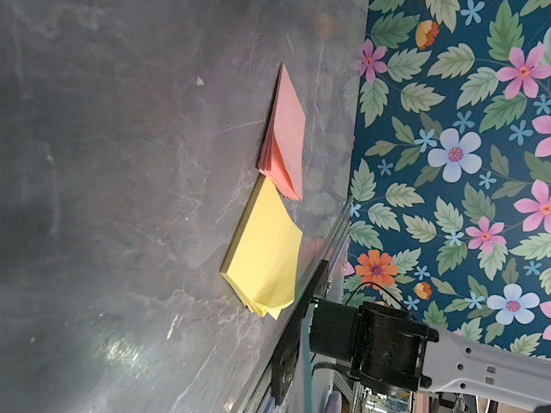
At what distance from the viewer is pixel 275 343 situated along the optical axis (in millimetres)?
365

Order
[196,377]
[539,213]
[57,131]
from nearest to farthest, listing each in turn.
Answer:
[57,131] → [196,377] → [539,213]

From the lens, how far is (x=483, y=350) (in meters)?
0.35

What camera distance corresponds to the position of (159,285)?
6.83 inches

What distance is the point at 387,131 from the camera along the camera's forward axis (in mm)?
664

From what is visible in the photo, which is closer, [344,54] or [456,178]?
[344,54]

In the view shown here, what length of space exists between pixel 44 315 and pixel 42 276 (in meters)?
0.01

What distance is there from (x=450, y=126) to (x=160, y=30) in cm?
58.9

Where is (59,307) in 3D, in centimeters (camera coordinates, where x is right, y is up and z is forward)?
(-6.9, -3.1, 12.6)

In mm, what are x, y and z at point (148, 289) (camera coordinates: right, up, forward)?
(-55, -35, 167)

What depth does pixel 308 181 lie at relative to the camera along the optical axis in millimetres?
388

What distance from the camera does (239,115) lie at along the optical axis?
22.2 cm

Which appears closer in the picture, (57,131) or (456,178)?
(57,131)

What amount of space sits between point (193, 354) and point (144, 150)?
118mm

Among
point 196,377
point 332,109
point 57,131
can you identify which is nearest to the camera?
point 57,131

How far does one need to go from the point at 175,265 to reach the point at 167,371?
53 millimetres

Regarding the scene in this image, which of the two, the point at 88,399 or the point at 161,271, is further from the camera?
the point at 161,271

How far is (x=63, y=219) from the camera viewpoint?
123 millimetres

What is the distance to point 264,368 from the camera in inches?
13.42

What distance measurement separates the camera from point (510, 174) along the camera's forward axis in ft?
2.00

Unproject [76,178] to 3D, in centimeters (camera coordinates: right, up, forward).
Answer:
(-6.2, 0.8, 12.5)

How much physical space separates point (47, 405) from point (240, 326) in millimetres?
157

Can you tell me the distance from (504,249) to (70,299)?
0.73m
